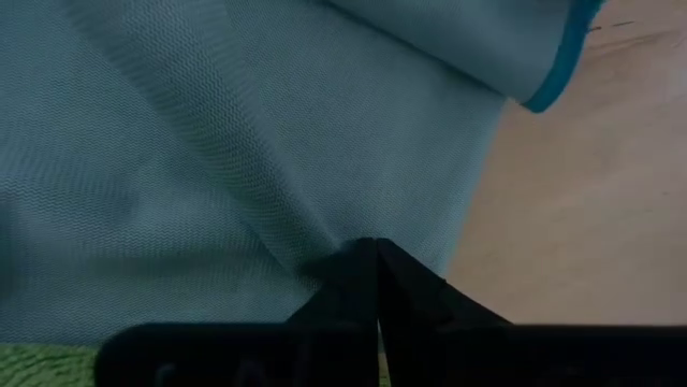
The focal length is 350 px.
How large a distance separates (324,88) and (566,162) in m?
0.097

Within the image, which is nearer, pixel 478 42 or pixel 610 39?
pixel 478 42

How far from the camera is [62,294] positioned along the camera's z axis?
89 millimetres

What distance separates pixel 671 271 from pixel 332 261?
0.518 feet

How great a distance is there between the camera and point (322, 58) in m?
0.103

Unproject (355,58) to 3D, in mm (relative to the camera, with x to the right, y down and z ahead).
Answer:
(3, -42, 105)

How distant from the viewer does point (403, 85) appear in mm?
110

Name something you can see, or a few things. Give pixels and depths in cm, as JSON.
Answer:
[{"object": "light blue towel", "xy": [215, 140], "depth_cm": 9.1}]

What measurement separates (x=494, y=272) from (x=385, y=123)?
0.069 m

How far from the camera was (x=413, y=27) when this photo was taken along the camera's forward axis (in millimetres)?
100

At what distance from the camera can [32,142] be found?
0.085 metres

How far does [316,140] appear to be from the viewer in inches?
4.11

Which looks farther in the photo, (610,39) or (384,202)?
(610,39)

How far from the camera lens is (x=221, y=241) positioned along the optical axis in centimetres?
9.6

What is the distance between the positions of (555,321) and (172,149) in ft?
0.499

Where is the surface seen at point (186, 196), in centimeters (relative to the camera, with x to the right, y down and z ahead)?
(-4.4, 0.0, 9.4)

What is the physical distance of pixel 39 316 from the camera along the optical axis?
88 mm
